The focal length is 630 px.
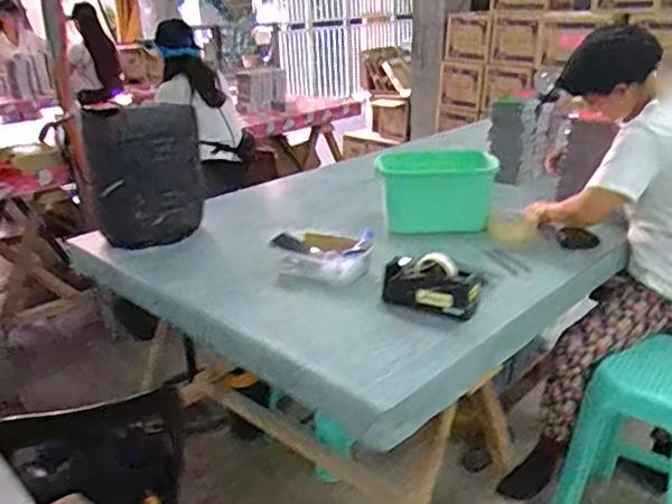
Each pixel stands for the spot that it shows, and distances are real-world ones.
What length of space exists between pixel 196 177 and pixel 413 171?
65.7 cm

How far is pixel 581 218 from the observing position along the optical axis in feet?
5.08

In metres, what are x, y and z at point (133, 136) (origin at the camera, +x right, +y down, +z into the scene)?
(-0.521, -0.299, 1.615)

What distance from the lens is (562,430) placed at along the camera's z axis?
1613 millimetres

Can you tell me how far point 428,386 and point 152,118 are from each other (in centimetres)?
99.6

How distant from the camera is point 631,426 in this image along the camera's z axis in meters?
1.97

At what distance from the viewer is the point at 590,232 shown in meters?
1.55

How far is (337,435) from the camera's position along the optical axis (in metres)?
1.97

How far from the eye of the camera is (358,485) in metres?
1.92

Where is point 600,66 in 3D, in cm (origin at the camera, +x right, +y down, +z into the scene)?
(63.5, -44.4, 150.2)

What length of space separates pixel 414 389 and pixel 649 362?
0.77 meters

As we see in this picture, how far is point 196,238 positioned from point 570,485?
46.73 inches

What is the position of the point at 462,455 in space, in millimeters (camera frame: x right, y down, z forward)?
(401, 647, 1995)

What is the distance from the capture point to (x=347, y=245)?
1540mm

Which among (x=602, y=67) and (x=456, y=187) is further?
(x=456, y=187)

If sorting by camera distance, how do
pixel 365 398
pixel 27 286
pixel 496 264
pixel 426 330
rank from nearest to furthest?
pixel 365 398
pixel 426 330
pixel 496 264
pixel 27 286

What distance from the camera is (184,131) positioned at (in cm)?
174.2

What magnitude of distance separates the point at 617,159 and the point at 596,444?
712mm

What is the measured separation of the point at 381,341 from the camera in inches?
48.28

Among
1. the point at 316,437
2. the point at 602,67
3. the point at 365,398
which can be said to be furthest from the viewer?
the point at 316,437

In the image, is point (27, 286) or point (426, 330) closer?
point (426, 330)

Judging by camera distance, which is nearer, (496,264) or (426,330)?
(426,330)

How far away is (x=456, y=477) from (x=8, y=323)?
1892 mm
